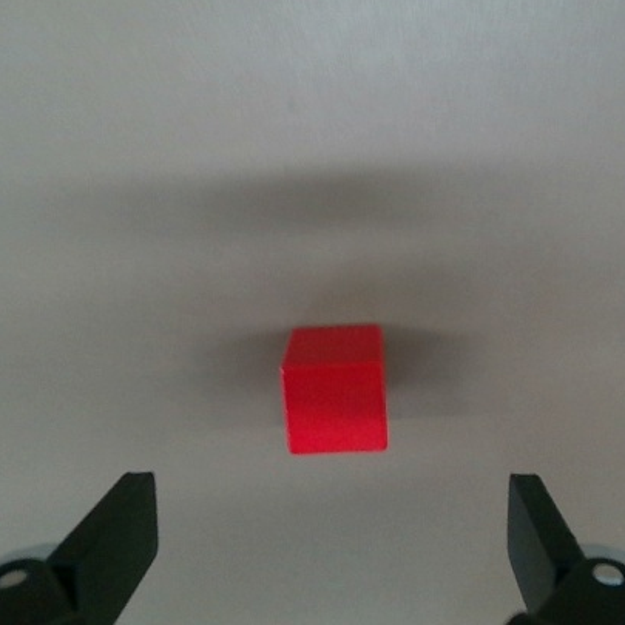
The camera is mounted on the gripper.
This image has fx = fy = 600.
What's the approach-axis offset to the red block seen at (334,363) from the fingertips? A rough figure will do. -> 12 cm in the pointing direction.
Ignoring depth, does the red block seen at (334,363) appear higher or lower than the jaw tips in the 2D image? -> In the 2D image, the red block seen at (334,363) appears higher than the jaw tips.
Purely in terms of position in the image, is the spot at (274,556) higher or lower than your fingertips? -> In the image, the spot at (274,556) appears lower than the fingertips.
